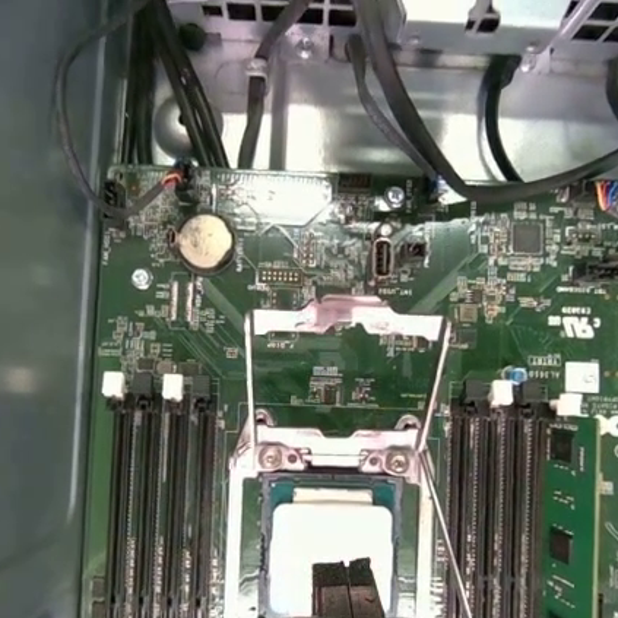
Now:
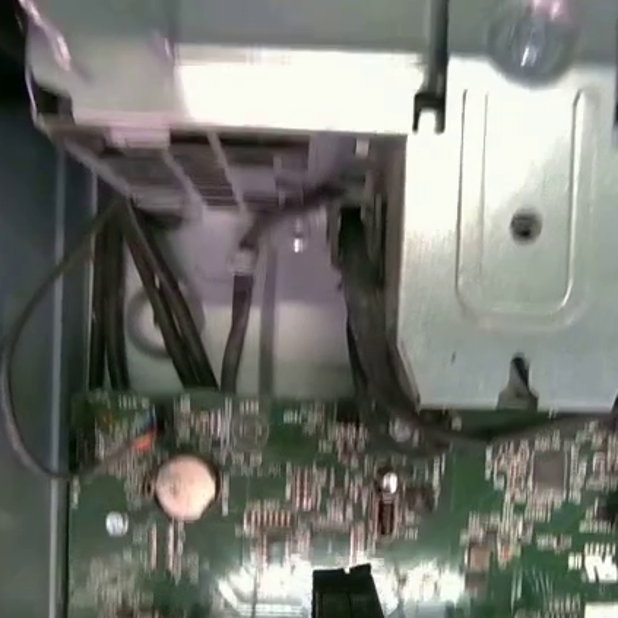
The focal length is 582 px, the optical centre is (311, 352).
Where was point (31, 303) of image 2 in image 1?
[83, 43]
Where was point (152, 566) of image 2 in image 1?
[173, 317]
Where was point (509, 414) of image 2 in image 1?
[489, 182]
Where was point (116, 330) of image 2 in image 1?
[145, 127]
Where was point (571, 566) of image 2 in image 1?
[551, 323]
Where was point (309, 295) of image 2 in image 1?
[313, 101]
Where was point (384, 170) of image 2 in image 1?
out of view
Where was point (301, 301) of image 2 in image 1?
[307, 106]
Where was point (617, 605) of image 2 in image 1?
[594, 363]
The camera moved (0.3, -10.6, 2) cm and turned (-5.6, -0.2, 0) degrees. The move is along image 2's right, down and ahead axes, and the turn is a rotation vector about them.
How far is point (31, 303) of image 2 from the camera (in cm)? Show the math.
Same point in image 1: (83, 43)
Lens distortion: small
With the camera's turn undone = (83, 43) rotated by (5.6, 0.2, 0) degrees = (72, -34)
Disparity in y = -34 - 303 = -337 px
Pixels from centre = -34 - 352 = -386 px
Depth = (focal length * move down - pixels from centre * move ahead) / disparity = (582 * (-10.6) - (-386) * 2) / (-337) = (-6169.2 - (-772)) / (-337) = -5397.2 / (-337) = 16.0 cm
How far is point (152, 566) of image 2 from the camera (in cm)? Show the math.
Same point in image 1: (173, 317)
Lens distortion: small
With the camera's turn undone = (173, 317) rotated by (5.6, 0.2, 0) degrees = (174, 259)
Disparity in y = 259 - 566 = -307 px
Pixels from centre = 259 - 352 = -93 px
Depth = (focal length * move down - pixels from centre * move ahead) / disparity = (582 * (-10.6) - (-93) * 2) / (-307) = (-6169.2 - (-186)) / (-307) = -5983.2 / (-307) = 19.5 cm
